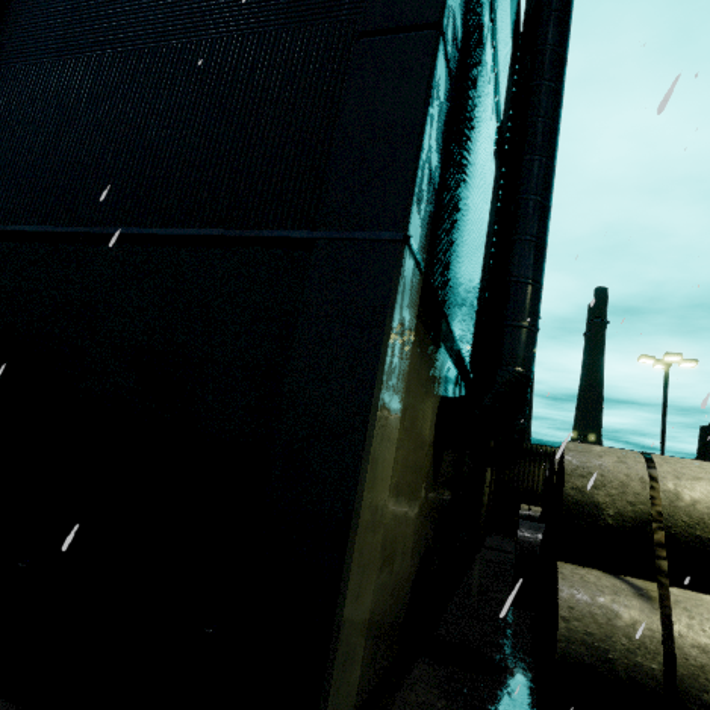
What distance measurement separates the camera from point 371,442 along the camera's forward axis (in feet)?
14.4

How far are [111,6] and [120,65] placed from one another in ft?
4.20

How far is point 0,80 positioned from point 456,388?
32.6 ft

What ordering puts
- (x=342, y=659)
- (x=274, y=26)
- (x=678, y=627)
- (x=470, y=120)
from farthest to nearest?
1. (x=470, y=120)
2. (x=274, y=26)
3. (x=678, y=627)
4. (x=342, y=659)

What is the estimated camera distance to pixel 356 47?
5.53 meters

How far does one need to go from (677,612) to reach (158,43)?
10.1m

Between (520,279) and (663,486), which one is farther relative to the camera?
(520,279)

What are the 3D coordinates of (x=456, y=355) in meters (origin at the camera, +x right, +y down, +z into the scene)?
(1.89, 0.00, 8.99)

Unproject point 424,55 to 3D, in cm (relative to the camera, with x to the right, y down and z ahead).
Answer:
(75, -322, 520)

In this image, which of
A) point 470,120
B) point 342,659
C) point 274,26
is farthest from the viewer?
point 470,120

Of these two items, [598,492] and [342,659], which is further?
[598,492]

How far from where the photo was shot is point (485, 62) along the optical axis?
972 cm

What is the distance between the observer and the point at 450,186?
768 cm

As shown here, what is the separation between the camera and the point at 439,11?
528 centimetres

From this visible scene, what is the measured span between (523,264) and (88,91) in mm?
7514

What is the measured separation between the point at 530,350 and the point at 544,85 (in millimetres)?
5346

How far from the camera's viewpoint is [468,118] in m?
8.59

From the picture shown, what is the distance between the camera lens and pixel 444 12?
17.4ft

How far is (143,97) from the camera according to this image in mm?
6784

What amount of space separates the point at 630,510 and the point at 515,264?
4.46 metres

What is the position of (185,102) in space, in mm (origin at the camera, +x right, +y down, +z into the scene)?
(-2260, -3381, 6496)

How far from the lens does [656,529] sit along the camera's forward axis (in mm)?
6319

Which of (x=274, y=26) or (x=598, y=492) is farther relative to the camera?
(x=598, y=492)
